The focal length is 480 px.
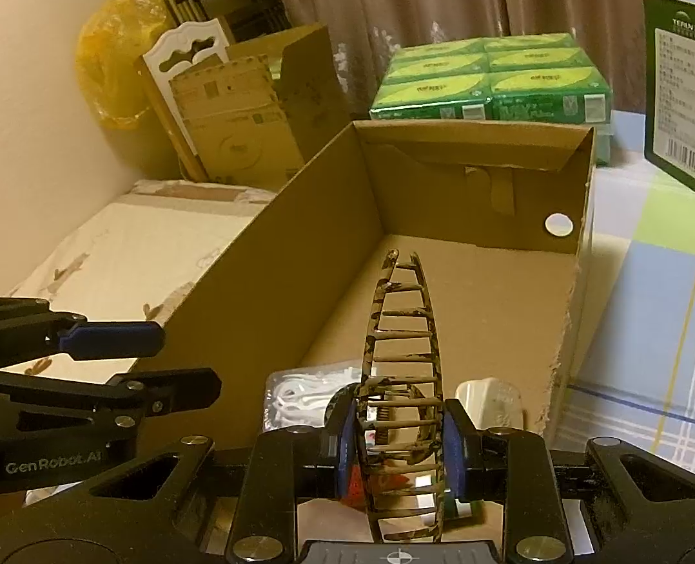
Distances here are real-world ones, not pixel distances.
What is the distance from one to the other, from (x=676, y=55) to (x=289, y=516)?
0.504 m

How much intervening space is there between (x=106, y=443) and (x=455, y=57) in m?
0.601

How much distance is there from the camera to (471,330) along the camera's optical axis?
37.1 centimetres

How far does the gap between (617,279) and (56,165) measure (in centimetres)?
160.2

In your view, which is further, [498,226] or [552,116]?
[552,116]

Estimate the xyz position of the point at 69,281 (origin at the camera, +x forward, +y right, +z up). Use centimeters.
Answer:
(125.1, -82.1, 0.5)

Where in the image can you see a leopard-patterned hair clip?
[403, 313]

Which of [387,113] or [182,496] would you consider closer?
[182,496]

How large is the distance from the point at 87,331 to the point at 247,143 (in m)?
1.123

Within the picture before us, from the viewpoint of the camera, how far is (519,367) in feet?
1.090

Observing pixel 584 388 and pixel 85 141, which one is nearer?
pixel 584 388

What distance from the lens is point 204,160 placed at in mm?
1385

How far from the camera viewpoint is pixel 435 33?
1476 millimetres

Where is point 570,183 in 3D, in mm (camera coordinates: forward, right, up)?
(349, 176, 80)

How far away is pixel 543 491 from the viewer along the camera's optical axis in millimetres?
67

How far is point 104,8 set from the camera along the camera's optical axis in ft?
4.018

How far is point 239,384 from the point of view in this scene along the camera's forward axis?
0.332 metres

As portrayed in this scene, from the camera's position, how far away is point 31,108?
1.220m
